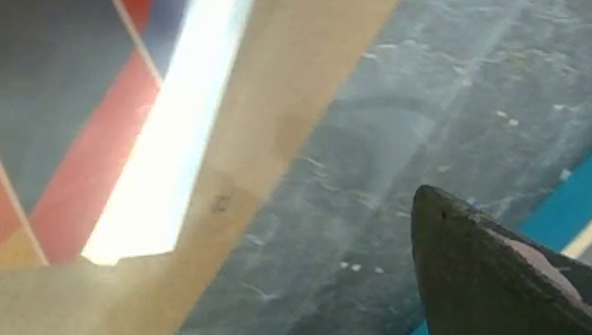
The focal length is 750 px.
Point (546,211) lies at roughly 32.2cm from the camera.
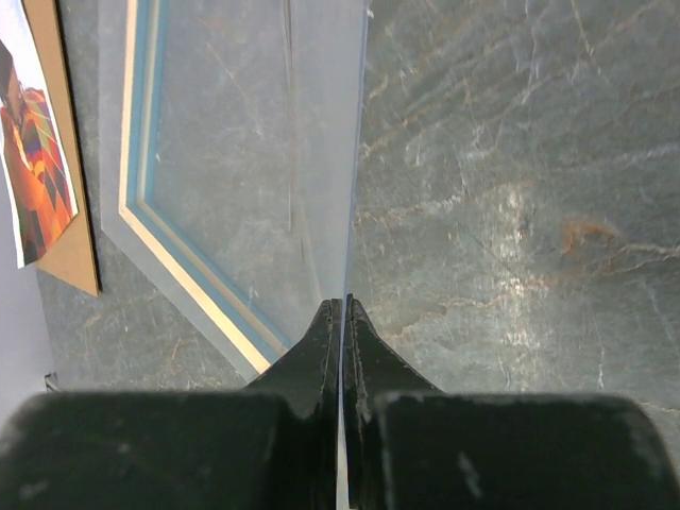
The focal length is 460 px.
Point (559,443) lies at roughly 3.1cm from the camera.
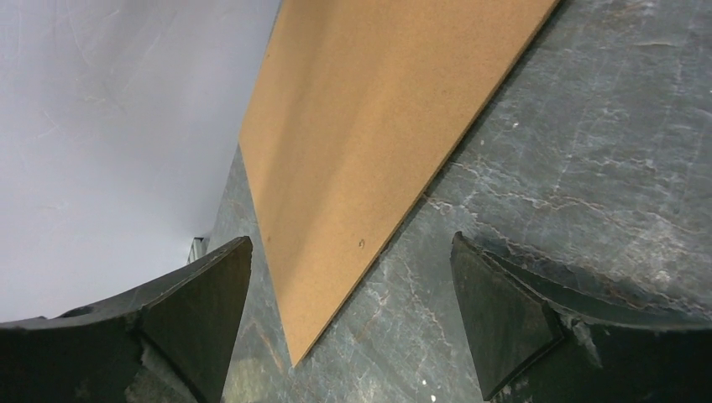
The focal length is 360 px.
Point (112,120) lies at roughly 47.2cm from the camera.
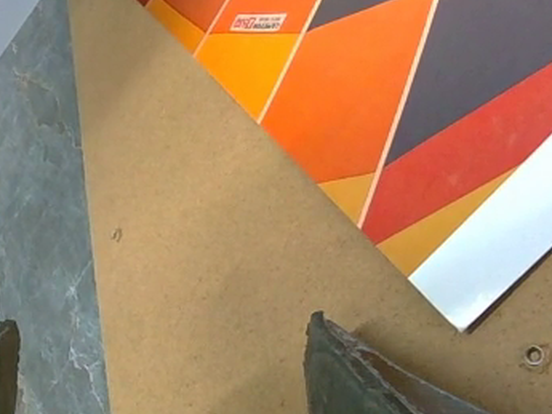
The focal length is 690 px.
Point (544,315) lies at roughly 13.1cm from the camera.
